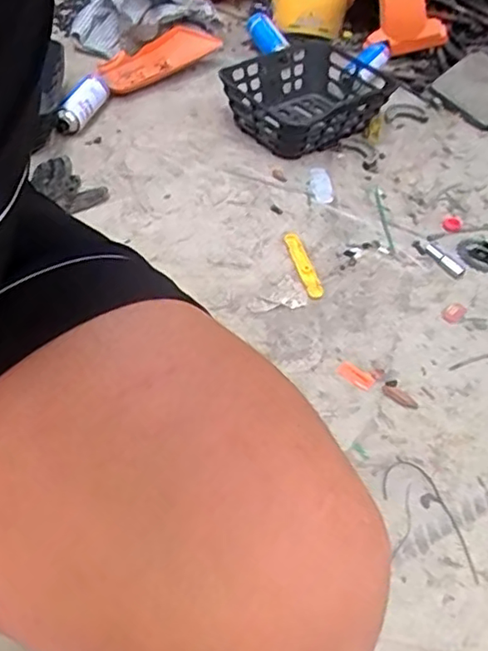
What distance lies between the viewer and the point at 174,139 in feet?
3.90

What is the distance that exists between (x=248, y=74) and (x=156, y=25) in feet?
0.97

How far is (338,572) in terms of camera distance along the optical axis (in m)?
0.20

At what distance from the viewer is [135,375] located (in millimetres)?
218

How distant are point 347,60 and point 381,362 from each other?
26.90 inches

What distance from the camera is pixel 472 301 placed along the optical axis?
3.307ft

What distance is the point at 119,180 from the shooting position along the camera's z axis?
43.98 inches

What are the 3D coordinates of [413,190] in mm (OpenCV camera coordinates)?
(320, -256, 1156)

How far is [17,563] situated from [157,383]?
0.265 ft

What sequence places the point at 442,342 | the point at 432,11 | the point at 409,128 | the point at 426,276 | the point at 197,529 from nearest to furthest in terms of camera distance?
the point at 197,529
the point at 442,342
the point at 426,276
the point at 409,128
the point at 432,11

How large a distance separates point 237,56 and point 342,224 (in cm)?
58.7

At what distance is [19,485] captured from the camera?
0.702ft

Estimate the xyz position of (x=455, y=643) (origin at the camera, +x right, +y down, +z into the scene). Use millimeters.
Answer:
(226, 342, 688)

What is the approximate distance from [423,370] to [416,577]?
302 millimetres

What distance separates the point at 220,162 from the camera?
3.854 feet

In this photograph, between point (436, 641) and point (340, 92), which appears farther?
point (340, 92)

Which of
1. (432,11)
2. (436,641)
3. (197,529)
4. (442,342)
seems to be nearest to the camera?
(197,529)

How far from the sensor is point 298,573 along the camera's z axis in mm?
194

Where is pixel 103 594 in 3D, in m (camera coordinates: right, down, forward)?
(-0.046, 0.088, 0.202)

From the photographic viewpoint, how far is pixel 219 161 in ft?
3.86

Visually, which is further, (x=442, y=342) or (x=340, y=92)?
(x=340, y=92)

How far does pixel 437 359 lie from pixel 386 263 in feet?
0.66
